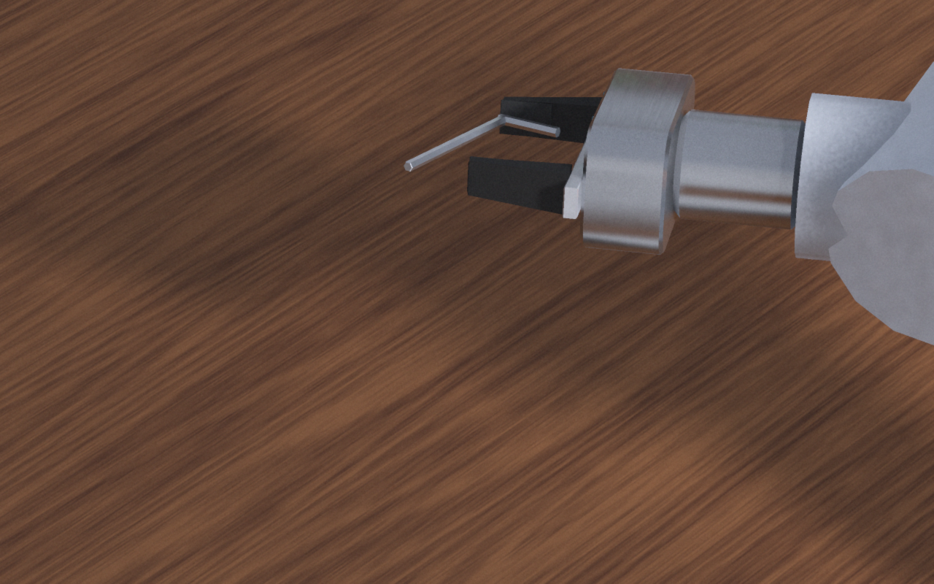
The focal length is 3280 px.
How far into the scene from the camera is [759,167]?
1354 mm

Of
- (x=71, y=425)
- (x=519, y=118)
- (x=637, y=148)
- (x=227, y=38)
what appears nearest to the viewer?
(x=637, y=148)

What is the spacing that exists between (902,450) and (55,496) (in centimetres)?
40.3

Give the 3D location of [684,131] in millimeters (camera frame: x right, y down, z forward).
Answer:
(90, -67, 1364)

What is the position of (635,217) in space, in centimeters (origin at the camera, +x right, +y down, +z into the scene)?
(6.9, -3.0, 134.0)

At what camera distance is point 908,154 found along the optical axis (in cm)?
131.8

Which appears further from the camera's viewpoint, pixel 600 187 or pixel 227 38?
pixel 227 38

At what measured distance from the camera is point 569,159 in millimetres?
1732

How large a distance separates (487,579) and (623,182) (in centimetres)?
25.3

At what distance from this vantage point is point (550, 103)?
1424 millimetres

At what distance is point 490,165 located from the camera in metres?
1.349

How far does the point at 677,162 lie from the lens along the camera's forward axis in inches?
53.58

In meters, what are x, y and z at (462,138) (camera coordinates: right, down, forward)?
(-0.002, -0.065, 1.396)

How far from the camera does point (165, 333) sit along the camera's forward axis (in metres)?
1.634

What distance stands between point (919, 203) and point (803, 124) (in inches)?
2.94

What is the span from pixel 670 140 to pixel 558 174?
0.048 m

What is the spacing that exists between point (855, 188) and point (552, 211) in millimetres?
124

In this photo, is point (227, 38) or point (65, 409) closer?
point (65, 409)

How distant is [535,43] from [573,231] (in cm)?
15.9

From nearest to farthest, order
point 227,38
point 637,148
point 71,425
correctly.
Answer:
1. point 637,148
2. point 71,425
3. point 227,38

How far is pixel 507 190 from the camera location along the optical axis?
1350 millimetres

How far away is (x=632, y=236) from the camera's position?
4.408ft
